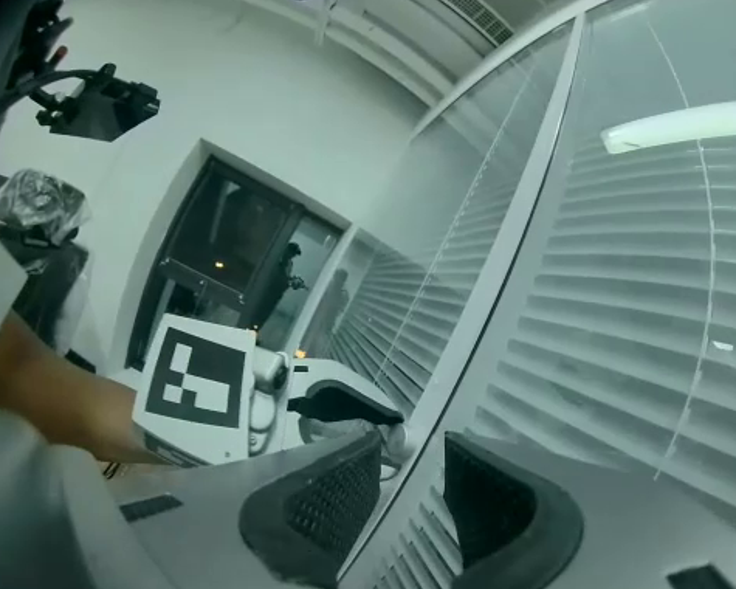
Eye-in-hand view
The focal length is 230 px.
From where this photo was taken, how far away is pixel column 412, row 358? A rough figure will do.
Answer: 328 millimetres
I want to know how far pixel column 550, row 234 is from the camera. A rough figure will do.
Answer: 192 millimetres
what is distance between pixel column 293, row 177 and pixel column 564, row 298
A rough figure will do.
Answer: 1822 millimetres
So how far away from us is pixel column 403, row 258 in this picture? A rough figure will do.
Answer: 566 millimetres
